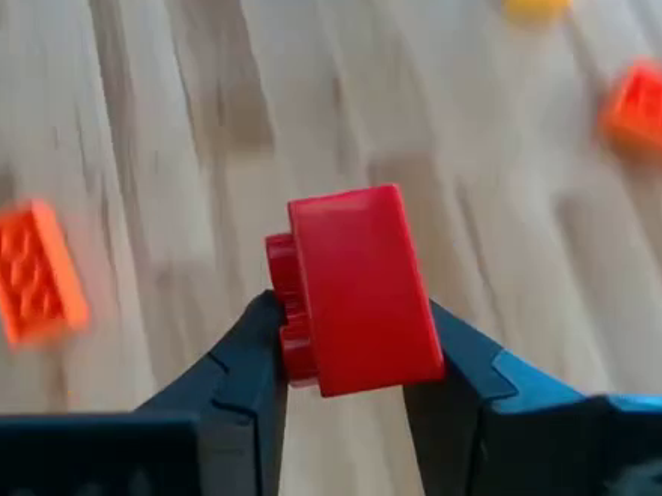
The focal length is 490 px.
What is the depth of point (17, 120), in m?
0.271
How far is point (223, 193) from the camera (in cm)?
26.2
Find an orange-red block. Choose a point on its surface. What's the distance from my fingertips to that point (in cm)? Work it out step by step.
Where the fingertips would meet: pixel (340, 313), depth ~ 10.9 cm
Orange-red block: pixel (32, 274), depth ~ 24.0 cm
Forward = object depth - fingertip depth = 24.0 - 10.9 = 13.1 cm
Right of the fingertips ~ -14.0 cm
Down from the fingertips ~ 0.3 cm
Total distance = sqrt(forward**2 + right**2 + down**2) = sqrt(13.1**2 + (-14.0)**2 + 0.3**2) = 19.2 cm
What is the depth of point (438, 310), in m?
0.093
